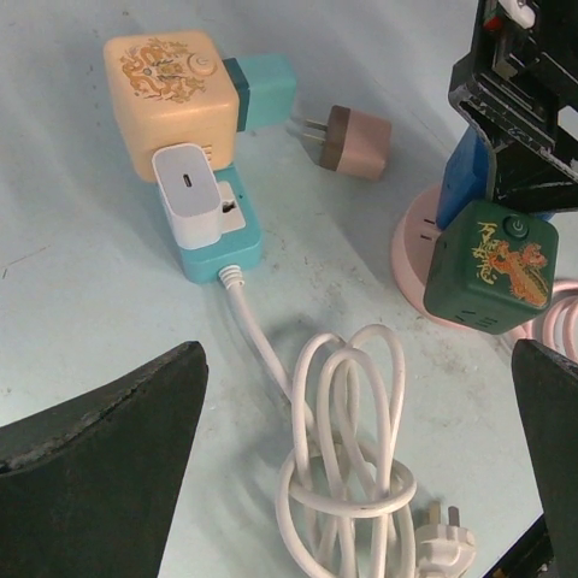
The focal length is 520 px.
For the gripper to distance itself from the white plug seen at (192, 198), does it need to move left or right?
A: right
B: left
Answer: A
As pictured, are the gripper fingers to the right or the left of the blue cube socket seen at (237, 247)?
A: left
B: right
Answer: B
